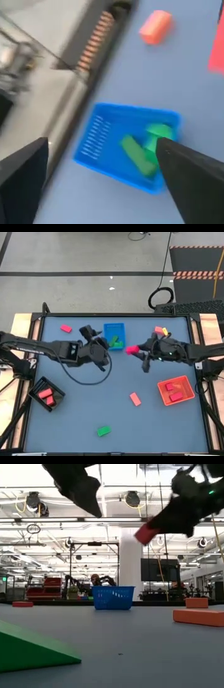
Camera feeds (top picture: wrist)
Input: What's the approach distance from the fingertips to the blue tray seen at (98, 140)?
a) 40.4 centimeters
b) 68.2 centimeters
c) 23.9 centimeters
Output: c) 23.9 centimeters
